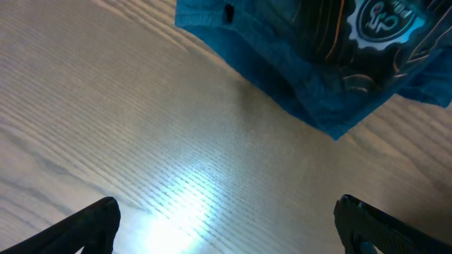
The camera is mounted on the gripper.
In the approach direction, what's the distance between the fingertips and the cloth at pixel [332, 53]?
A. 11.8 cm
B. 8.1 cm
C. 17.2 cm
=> A.
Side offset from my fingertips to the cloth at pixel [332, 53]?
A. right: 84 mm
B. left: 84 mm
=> A.
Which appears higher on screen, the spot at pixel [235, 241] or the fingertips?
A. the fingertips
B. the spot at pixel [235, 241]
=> A.
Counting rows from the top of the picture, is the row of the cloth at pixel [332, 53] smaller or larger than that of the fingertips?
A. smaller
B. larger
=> A.
